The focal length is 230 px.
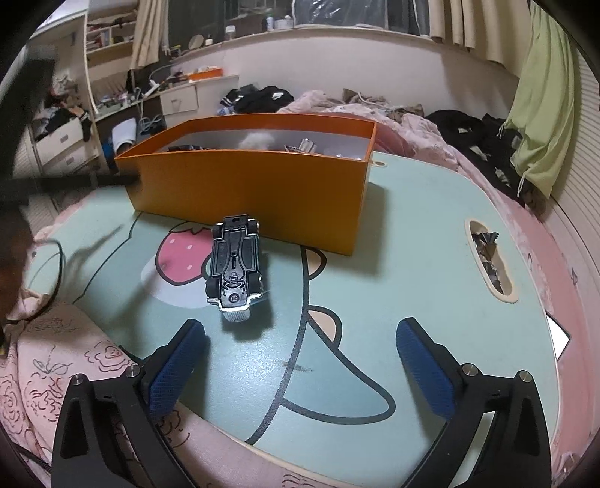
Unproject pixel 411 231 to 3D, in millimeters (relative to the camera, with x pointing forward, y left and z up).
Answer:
(179, -94, 20)

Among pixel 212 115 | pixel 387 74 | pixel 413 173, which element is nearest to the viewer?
pixel 413 173

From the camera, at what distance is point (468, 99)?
0.790 metres

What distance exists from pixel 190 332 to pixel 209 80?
1561 mm

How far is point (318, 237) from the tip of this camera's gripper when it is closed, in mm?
57

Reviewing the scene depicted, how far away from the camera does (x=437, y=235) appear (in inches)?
6.90

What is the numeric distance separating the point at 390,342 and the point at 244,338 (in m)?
0.079

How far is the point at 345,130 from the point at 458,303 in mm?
189

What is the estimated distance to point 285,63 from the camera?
1.077m

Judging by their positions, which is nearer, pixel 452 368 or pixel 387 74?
pixel 452 368

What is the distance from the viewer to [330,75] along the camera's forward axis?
1042 millimetres

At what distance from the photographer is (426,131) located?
2.530ft

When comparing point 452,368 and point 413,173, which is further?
point 413,173

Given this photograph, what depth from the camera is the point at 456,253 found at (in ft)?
0.522

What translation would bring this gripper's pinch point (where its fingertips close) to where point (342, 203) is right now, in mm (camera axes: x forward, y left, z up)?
(2, -23, 67)

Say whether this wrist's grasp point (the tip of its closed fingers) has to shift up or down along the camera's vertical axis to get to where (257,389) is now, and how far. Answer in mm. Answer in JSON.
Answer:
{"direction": "down", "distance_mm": 28}

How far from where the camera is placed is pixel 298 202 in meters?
0.142

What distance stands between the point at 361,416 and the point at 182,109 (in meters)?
1.637

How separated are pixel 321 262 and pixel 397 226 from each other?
0.258ft

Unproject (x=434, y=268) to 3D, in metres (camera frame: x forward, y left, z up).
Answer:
(0.149, -0.098, -0.010)

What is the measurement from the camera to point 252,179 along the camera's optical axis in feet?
0.459

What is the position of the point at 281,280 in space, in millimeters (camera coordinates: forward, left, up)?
(146, 12, -16)

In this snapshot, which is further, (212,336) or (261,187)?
(261,187)

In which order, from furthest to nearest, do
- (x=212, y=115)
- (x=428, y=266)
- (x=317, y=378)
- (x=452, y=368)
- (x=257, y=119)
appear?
(x=212, y=115)
(x=257, y=119)
(x=428, y=266)
(x=317, y=378)
(x=452, y=368)

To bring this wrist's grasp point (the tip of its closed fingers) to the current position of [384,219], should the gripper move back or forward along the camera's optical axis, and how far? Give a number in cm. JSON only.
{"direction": "forward", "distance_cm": 6.1}

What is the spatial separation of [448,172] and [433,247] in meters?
0.198

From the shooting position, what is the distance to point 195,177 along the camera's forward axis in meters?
0.153
